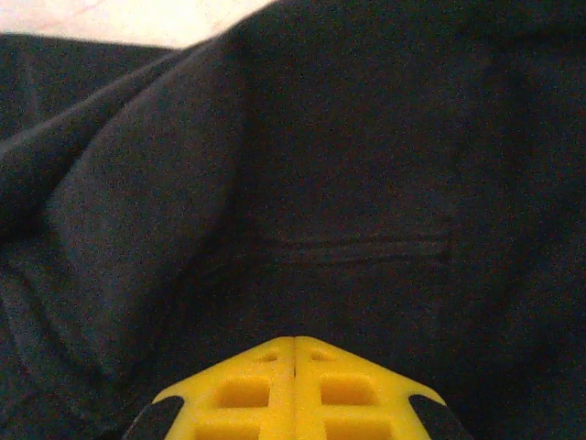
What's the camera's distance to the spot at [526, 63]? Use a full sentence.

The depth at the spot at [526, 63] is 127 millimeters.

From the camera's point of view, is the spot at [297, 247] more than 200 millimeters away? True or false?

False.

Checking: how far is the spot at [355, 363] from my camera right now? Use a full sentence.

The camera is separated from the spot at [355, 363] by 75 millimeters.

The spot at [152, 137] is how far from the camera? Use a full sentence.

The depth of the spot at [152, 137] is 114 millimeters.

